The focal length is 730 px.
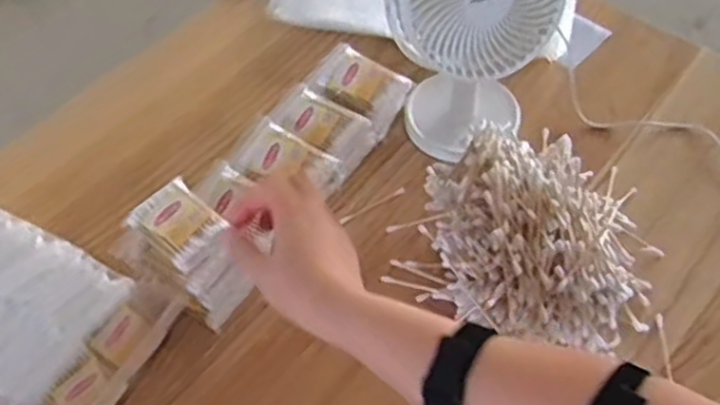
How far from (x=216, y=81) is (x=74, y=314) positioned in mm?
353

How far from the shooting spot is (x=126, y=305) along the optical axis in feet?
1.838

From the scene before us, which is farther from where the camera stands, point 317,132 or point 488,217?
point 317,132

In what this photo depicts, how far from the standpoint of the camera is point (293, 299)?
0.473 metres

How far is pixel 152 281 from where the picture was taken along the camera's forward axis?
60.9cm

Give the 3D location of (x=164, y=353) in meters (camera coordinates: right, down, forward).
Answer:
(-0.159, 0.124, 0.595)

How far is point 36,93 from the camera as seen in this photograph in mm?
1512

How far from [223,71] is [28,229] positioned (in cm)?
30.4

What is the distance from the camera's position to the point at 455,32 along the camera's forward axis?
61.7 centimetres

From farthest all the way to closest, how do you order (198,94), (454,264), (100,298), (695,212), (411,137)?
(198,94)
(411,137)
(695,212)
(454,264)
(100,298)

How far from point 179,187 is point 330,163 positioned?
0.132 metres

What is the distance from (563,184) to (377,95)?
0.682ft

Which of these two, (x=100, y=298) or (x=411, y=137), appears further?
(x=411, y=137)

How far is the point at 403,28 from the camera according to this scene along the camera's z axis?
61.2 centimetres

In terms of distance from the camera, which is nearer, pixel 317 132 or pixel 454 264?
pixel 454 264

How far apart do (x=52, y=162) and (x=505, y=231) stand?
1.640ft

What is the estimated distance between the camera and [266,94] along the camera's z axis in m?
0.789

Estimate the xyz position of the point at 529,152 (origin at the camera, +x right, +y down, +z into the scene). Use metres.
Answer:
(0.150, -0.044, 0.642)

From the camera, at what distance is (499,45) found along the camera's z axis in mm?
627

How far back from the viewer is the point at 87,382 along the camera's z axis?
21.41 inches

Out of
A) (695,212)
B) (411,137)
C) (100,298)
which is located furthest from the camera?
(411,137)

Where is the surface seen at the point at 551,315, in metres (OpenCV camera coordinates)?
(0.149, 0.087, 0.554)

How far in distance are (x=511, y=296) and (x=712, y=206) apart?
0.844 feet
